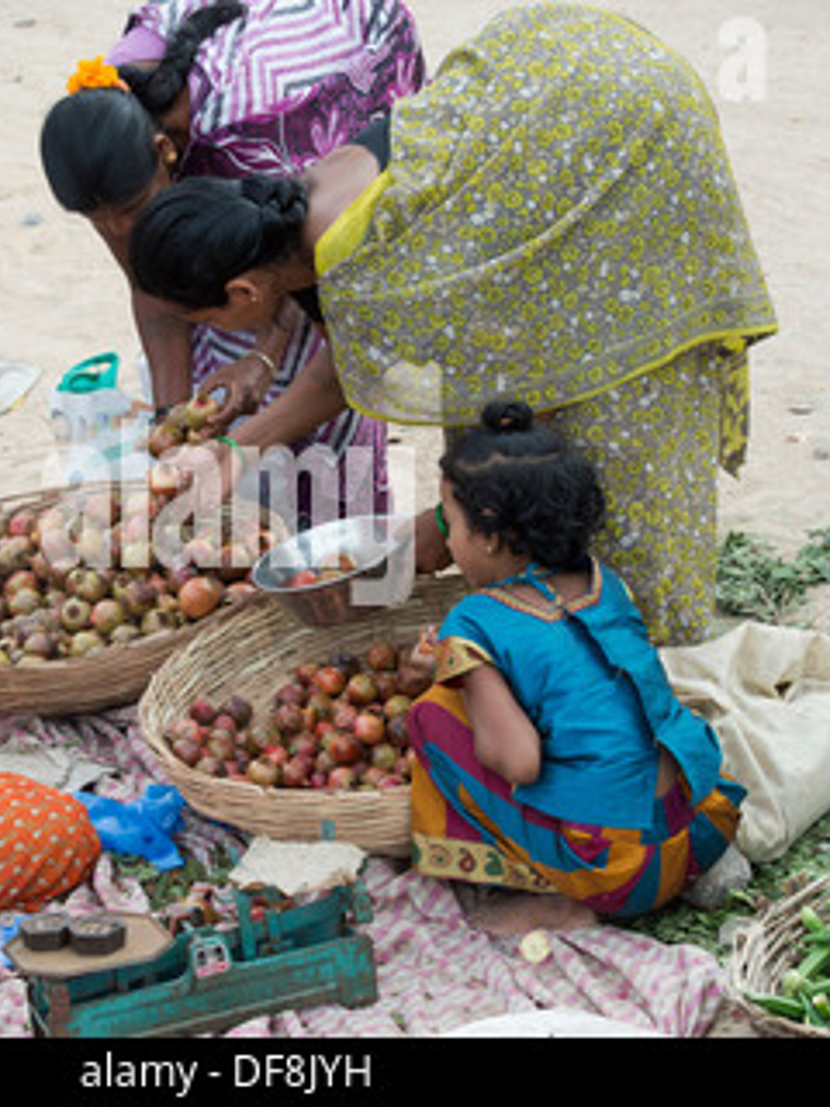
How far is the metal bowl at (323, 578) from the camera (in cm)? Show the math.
Edges: (252, 585), (412, 537)
Actual size ≈ 38.5 cm
Size in the image = √((412 - 252)² + (585 - 537)²) = 167 px
Focal length ≈ 1660 px
Distance from the camera = focal length × actual size / size in the image = 1660 × 38.5 / 167 = 382.7 cm
